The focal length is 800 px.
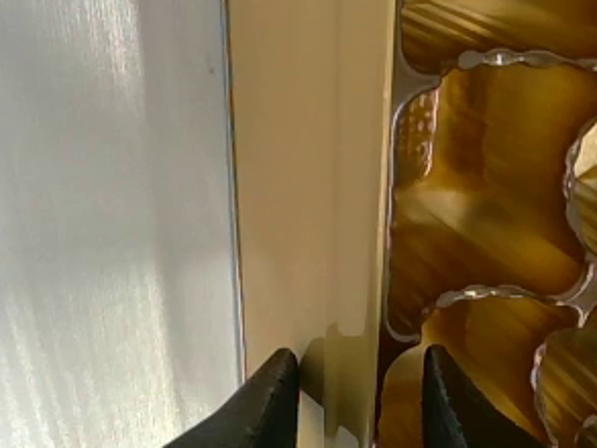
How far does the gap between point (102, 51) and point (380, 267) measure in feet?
0.207

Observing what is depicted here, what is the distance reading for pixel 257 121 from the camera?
142 millimetres

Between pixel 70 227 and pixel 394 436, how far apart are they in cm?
7.4

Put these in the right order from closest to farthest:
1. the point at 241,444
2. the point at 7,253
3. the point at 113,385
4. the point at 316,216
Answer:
the point at 241,444 → the point at 316,216 → the point at 7,253 → the point at 113,385

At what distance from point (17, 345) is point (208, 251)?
0.133 ft

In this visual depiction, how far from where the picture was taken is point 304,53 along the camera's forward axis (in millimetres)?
118

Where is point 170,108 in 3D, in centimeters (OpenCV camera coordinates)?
(-2.3, -2.1, 14.9)

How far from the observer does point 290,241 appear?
5.45 inches

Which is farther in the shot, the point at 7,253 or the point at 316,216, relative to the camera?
the point at 7,253

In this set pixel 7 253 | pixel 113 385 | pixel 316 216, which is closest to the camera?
pixel 316 216

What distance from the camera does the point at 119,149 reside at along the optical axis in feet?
0.485

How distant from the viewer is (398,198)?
16.6 centimetres

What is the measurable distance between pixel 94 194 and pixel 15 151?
0.052ft

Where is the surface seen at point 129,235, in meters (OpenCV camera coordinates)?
(-0.032, 0.002, 0.155)

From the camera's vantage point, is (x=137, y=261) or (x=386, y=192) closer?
(x=386, y=192)

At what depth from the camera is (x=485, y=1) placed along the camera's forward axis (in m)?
0.145

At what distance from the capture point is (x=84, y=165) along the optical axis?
146 millimetres

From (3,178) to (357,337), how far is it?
6.7 centimetres

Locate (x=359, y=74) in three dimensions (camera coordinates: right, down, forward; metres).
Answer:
(0.008, -0.019, 0.104)

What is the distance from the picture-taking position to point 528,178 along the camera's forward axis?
0.495ft

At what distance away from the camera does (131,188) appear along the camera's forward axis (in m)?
0.152

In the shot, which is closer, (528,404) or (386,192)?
(386,192)

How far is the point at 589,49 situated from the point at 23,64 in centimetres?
9.3
